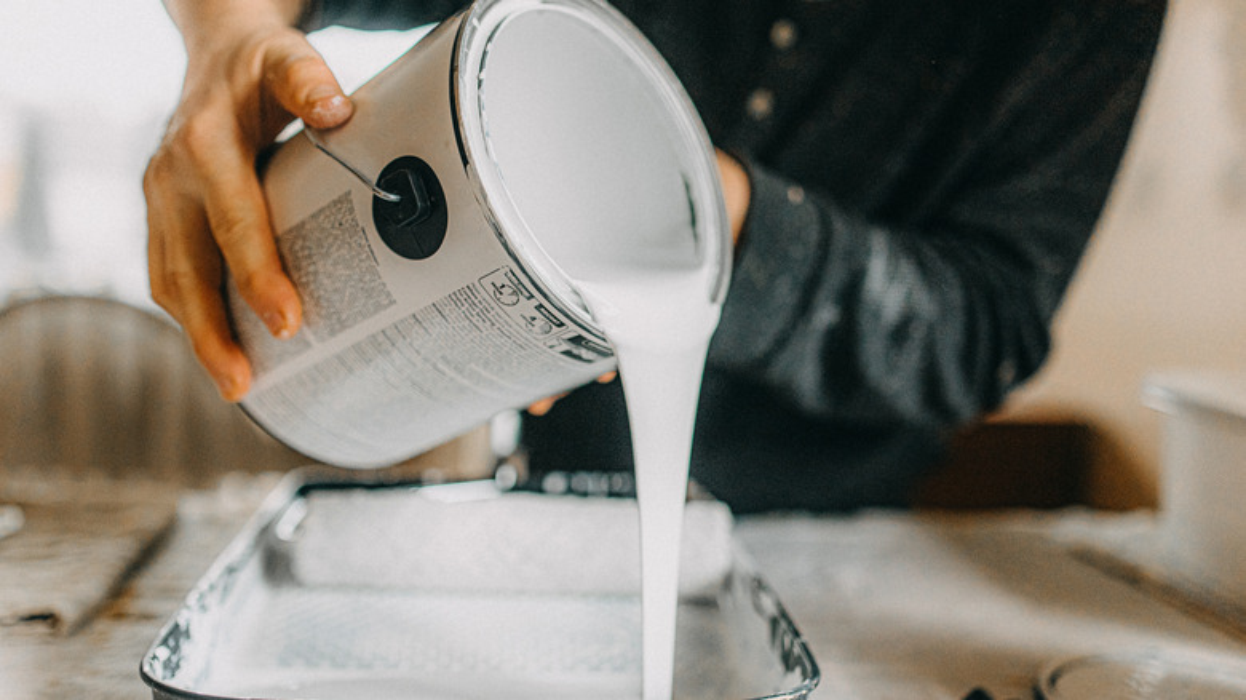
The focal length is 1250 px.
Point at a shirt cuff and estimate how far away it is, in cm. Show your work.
Position in the image: (769, 270)
Edge pixels: (743, 369), (791, 182)
Apparent size = √((791 - 743)² + (369 - 182)²) = 193 px
Physical size ≈ 8.7 cm
Depth = focal length · physical size / apparent size = 1250 · 8.7 / 193 = 56.3 cm
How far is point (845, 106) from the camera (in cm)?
69.4
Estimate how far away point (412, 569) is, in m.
0.53
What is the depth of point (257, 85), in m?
0.45
